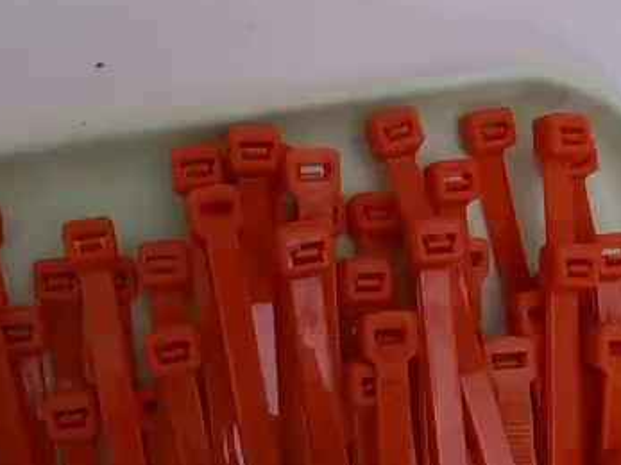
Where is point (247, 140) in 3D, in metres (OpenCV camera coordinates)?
(-0.011, -0.016, 0.123)

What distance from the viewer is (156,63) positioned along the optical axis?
139 millimetres

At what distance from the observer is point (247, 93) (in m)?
0.14

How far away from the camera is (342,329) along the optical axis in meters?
0.12

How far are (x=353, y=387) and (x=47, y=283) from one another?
0.06m

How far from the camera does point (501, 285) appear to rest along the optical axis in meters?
0.14

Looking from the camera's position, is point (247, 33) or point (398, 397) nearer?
point (398, 397)

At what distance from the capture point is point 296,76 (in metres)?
0.14

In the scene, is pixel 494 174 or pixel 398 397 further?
pixel 494 174

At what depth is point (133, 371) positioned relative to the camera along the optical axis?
0.396 ft

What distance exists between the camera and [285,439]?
119 millimetres

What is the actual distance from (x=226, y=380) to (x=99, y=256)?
0.102 feet

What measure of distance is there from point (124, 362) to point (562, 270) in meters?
0.08

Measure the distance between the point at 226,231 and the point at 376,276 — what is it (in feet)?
0.09

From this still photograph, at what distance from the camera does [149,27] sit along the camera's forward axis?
14.1cm

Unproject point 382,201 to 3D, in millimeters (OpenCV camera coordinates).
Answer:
(13, -6, 134)

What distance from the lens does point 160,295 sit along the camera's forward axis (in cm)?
12.3

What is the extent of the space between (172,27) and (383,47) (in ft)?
0.14

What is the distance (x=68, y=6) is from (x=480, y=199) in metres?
0.09

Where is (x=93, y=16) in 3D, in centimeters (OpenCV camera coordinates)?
(-4.3, -4.3, 13.9)
